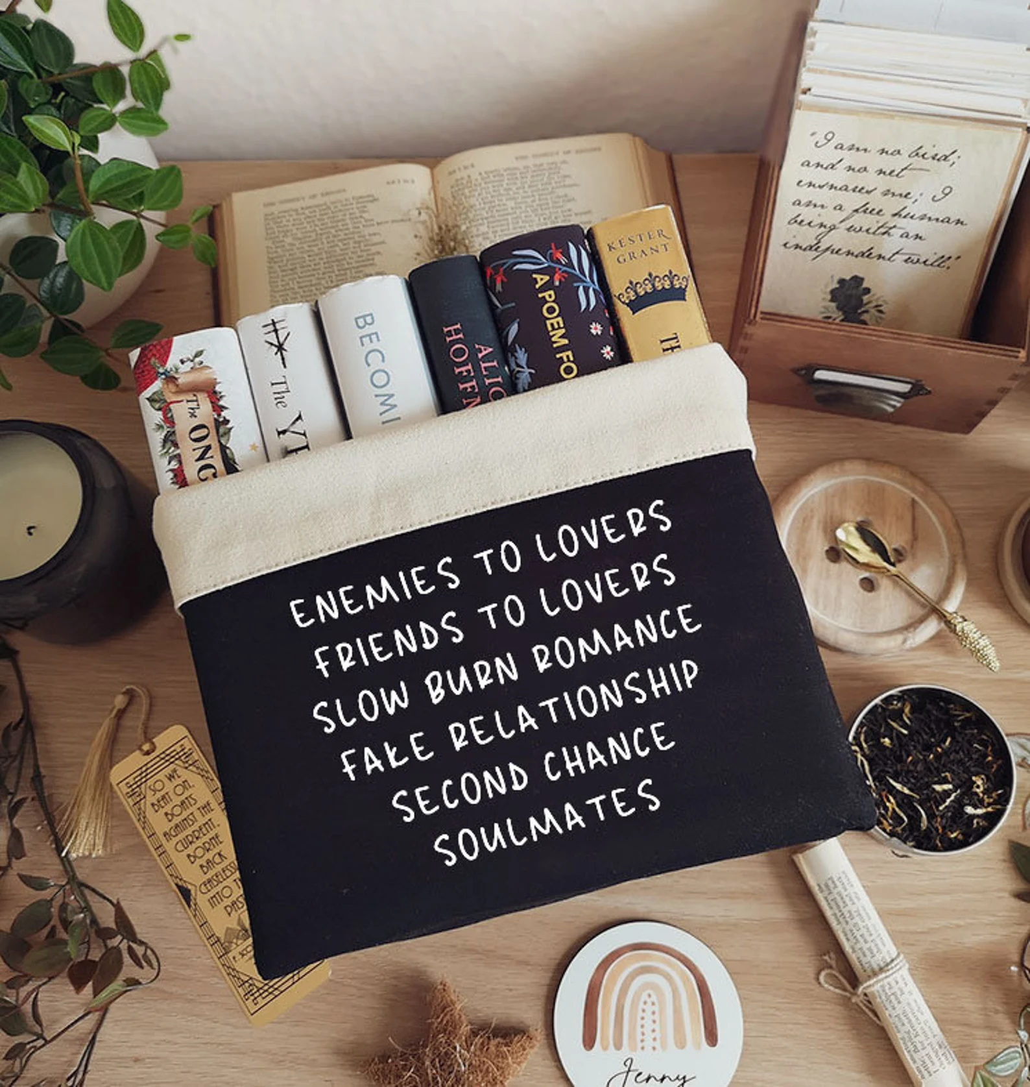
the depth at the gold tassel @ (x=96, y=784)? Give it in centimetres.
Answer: Approx. 67.5 centimetres
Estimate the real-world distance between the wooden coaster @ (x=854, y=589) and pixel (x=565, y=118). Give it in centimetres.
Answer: Approx. 30.2 centimetres
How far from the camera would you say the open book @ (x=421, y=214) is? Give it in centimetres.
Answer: Approx. 74.6 centimetres
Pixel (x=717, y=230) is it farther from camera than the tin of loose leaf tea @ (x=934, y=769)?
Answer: Yes
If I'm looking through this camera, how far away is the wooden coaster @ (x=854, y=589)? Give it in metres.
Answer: Approx. 0.688 metres
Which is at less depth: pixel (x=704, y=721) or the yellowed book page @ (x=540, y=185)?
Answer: Pixel (x=704, y=721)
